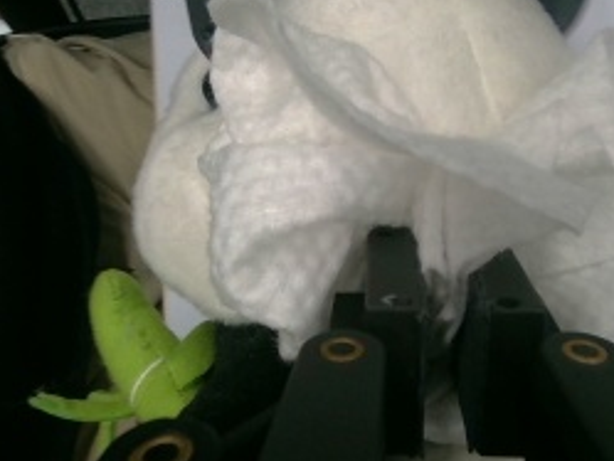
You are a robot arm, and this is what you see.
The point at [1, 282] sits 11.9 in from the camera.
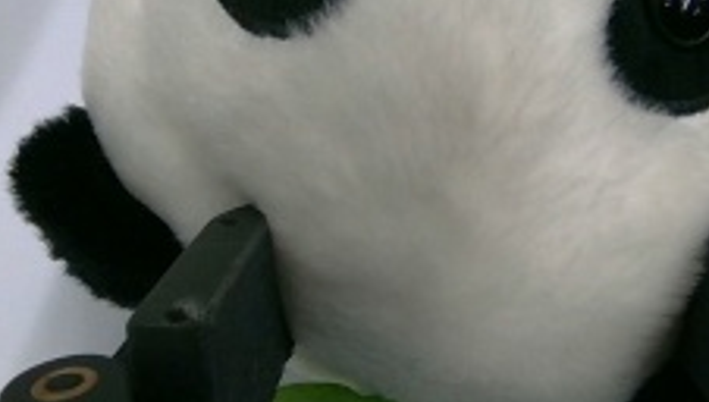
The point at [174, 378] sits 2.6 in from the camera.
